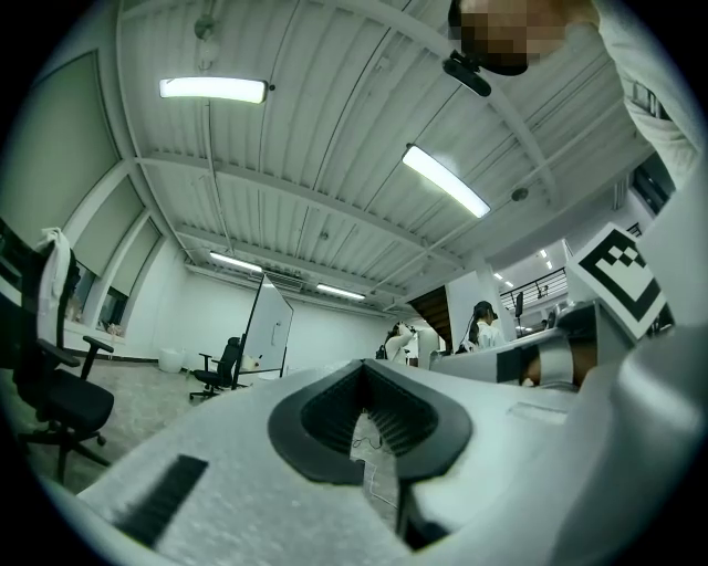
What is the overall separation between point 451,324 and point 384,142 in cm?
322.2

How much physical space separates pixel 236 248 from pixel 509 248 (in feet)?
16.123

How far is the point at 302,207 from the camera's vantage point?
220.3cm

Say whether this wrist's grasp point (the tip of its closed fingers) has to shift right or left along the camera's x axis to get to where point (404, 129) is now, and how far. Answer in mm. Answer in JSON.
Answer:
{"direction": "right", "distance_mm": 424}

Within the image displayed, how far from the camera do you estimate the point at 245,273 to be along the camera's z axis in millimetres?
3775

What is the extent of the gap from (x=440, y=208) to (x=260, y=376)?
14.746ft

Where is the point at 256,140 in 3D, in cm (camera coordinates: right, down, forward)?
(-113.0, -152.9, 133.7)

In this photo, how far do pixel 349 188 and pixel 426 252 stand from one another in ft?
5.072

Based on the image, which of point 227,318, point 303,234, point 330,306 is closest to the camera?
point 303,234

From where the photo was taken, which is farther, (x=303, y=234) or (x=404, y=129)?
(x=303, y=234)

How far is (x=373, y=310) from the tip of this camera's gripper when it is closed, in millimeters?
5126

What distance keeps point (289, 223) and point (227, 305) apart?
285.9 centimetres

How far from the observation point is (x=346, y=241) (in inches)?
111.28

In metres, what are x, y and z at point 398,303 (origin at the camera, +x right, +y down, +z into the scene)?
(1.083, 0.642, 4.506)

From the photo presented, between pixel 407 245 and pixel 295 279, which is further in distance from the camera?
pixel 295 279

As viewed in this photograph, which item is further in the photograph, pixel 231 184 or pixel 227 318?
pixel 227 318

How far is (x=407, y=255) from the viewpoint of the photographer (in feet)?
10.022

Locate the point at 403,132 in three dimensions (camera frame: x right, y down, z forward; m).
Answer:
(0.424, -1.439, 1.278)

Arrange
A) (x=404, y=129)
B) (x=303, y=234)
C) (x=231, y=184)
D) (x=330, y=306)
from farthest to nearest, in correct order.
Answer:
(x=330, y=306) → (x=303, y=234) → (x=231, y=184) → (x=404, y=129)

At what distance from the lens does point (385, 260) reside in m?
3.240

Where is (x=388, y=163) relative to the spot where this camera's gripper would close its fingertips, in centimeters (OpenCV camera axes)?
(31.2, -133.5, 148.4)

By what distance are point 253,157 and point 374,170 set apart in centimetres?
143.3

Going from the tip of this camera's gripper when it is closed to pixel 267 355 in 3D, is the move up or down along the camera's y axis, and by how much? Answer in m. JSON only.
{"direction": "down", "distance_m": 0.760}

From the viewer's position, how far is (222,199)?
2.011 m

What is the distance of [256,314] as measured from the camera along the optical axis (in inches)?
51.86

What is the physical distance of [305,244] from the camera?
2.963 metres

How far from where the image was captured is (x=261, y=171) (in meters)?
1.681
